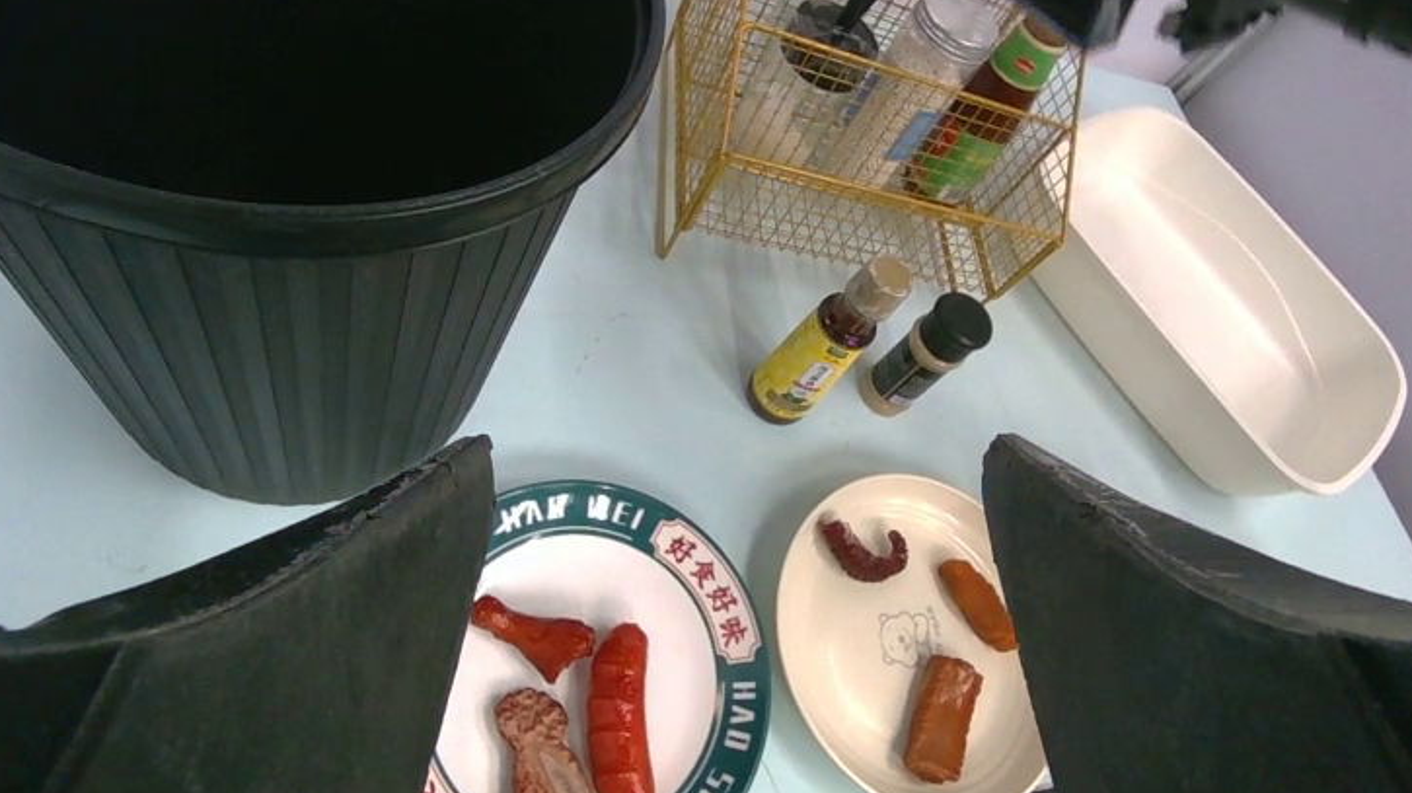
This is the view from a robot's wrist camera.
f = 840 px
<question>Starting a slow upward pan at the bottom of the picture, which would a viewer see before the other: the black-lidded jar or the sauce bottle located at (972, 133)? Return JSON.</question>
<answer>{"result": "the black-lidded jar"}</answer>
<question>If the camera turned toward the black-lidded jar and badly overshot, from which edge of the view would the black-lidded jar leave, right or left? Return JSON.</question>
<answer>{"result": "left"}</answer>
<question>Pulling the sauce bottle located at (972, 133) toward the side edge of the photo it's farthest from: right or left? Return JSON.</question>
<answer>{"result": "left"}</answer>
<question>Suppose a half-photo thumbnail must exclude the black-lidded jar. Which half, left or right, should it show? Return JSON.</question>
<answer>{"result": "left"}</answer>
